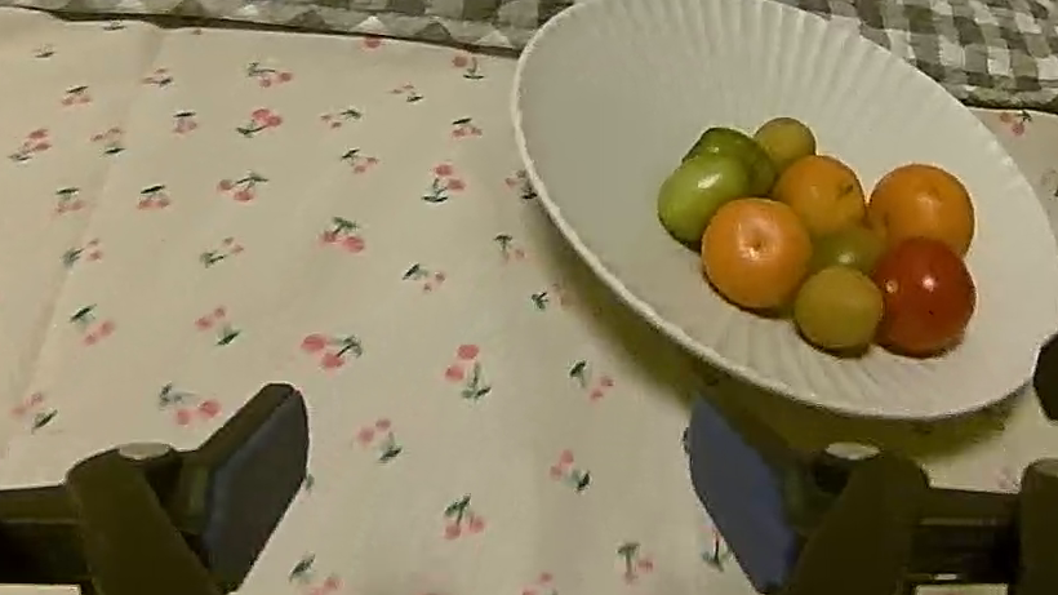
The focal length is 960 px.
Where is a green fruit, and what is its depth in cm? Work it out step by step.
Pixel: (702, 182)
Endpoints: (664, 226), (739, 158)
Apparent size = √((739 - 664)² + (226 - 158)²) = 101 px
Actual size ≈ 3.5 cm
Depth = focal length · actual size / apparent size = 960 · 3.5 / 101 = 33.3 cm
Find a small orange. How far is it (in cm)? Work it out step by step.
Pixel: (752, 252)
Endpoints: (711, 222), (801, 282)
Apparent size = √((801 - 711)² + (282 - 222)²) = 108 px
Actual size ≈ 3.5 cm
Depth = focal length · actual size / apparent size = 960 · 3.5 / 108 = 31.1 cm
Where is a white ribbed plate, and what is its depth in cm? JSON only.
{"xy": [623, 78], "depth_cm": 36.5}
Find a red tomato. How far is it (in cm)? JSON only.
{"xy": [924, 282], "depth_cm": 28.1}
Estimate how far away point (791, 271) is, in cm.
29.2
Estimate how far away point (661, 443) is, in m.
0.275
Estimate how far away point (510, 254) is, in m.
0.320
